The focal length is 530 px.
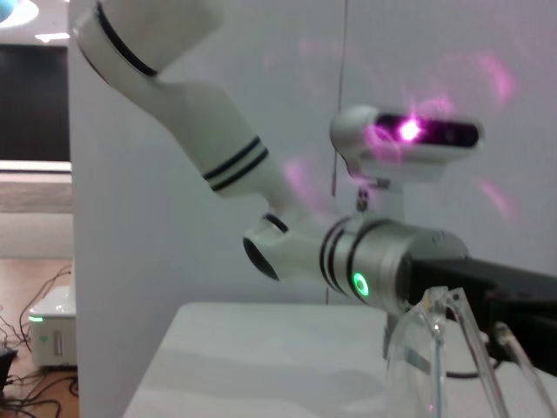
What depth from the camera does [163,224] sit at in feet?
2.386

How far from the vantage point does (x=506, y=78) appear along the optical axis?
28.45 inches

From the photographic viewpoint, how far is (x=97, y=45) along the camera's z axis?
0.383 meters

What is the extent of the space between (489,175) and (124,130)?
504 millimetres

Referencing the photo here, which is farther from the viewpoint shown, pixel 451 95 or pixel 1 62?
pixel 1 62

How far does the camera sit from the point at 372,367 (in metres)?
0.574

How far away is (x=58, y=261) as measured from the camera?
2.632 m

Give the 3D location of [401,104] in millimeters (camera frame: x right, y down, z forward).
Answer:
(160, -144, 721)

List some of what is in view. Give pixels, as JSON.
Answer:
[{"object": "clear glasses", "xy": [438, 361]}]

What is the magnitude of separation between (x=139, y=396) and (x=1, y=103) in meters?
3.126

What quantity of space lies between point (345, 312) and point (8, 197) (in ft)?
8.981

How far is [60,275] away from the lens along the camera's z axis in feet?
7.899

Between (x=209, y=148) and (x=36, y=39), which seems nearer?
(x=209, y=148)

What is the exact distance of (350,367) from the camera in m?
0.570

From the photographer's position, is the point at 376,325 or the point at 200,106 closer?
the point at 200,106

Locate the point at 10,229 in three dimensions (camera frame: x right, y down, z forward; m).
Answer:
(-1.406, 0.097, 2.739)

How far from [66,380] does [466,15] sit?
157.0 centimetres

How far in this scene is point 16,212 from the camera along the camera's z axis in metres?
2.802
